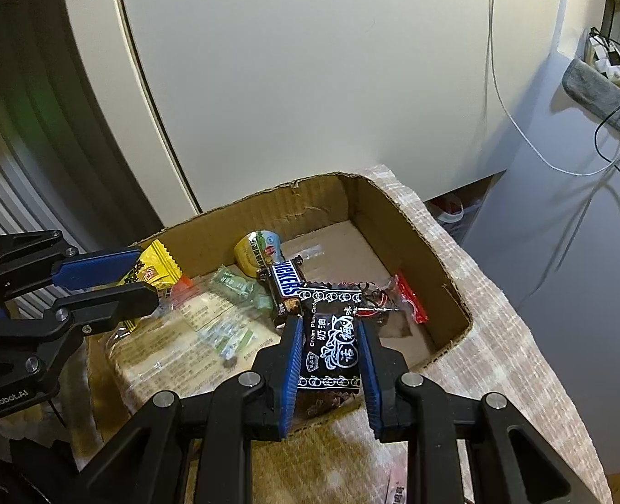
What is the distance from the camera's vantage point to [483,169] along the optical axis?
1.593ft

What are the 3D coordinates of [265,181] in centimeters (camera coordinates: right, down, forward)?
(-5.0, -7.9, 30.7)

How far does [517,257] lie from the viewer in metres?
0.59

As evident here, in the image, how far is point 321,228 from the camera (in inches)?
10.96

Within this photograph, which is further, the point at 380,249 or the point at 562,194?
the point at 562,194

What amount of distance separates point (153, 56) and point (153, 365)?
221 mm

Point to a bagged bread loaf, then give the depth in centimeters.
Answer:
[165,359], 14.4 centimeters

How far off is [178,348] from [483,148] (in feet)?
1.81

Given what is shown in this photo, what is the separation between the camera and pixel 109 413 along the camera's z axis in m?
0.18

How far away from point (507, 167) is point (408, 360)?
22.88 inches

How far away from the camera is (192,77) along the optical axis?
0.611ft

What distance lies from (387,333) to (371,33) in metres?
0.28

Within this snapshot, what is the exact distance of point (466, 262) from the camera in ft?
0.81

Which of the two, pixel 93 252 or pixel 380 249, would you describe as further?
pixel 380 249

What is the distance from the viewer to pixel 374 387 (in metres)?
0.08

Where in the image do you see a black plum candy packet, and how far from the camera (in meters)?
(332, 348), 0.115 meters

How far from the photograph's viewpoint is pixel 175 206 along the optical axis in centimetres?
26.7

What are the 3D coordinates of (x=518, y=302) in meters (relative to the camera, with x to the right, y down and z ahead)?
(0.580, 0.141, 0.620)

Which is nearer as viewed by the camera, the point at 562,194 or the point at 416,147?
the point at 416,147
